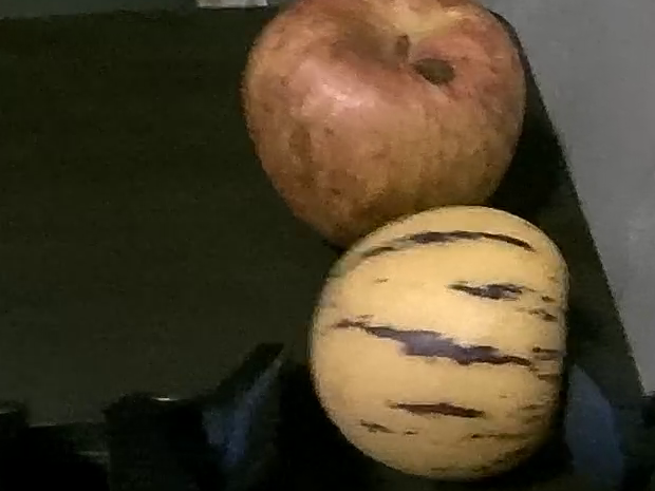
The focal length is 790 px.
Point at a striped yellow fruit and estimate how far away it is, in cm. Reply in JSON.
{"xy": [441, 319], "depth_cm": 13.1}
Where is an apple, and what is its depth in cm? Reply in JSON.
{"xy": [381, 90], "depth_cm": 16.4}
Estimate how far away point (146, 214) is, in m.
0.198
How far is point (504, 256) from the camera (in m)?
0.138
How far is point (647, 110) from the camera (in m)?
0.179
